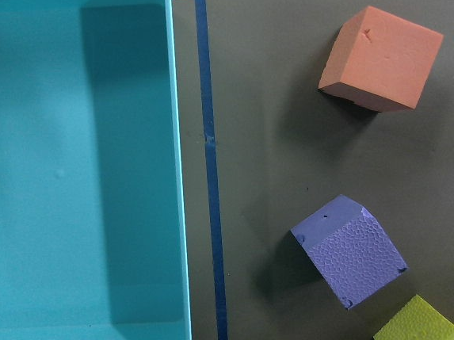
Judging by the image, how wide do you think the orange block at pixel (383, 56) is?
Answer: 7.8 centimetres
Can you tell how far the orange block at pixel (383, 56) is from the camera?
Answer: 28.0 centimetres
